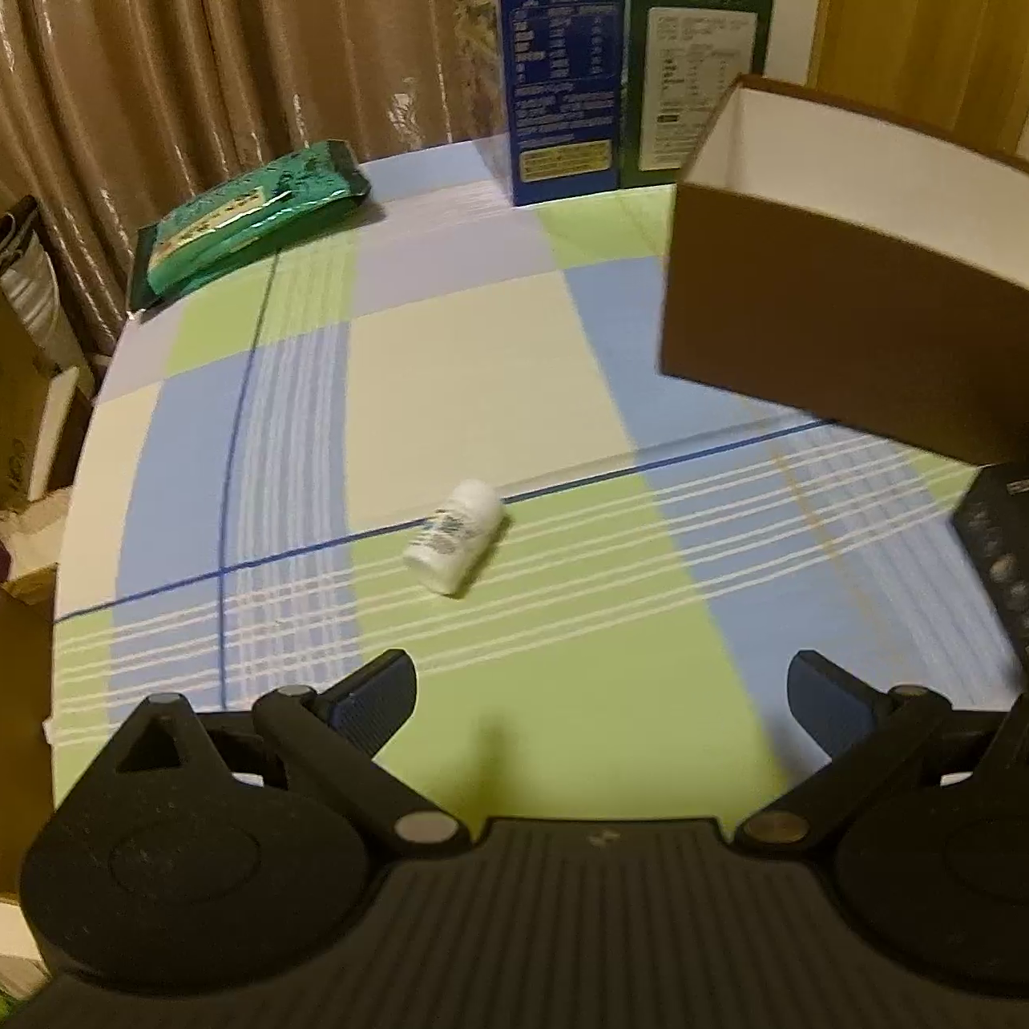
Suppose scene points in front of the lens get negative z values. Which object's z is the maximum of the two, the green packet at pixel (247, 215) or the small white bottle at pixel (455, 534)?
the small white bottle

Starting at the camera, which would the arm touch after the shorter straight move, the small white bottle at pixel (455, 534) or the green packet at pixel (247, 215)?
the small white bottle

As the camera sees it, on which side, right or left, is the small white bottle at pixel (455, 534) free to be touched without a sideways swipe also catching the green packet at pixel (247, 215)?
right

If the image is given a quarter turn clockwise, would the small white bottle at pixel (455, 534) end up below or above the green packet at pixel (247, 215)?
below

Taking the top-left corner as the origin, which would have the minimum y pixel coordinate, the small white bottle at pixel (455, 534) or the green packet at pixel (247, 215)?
the green packet

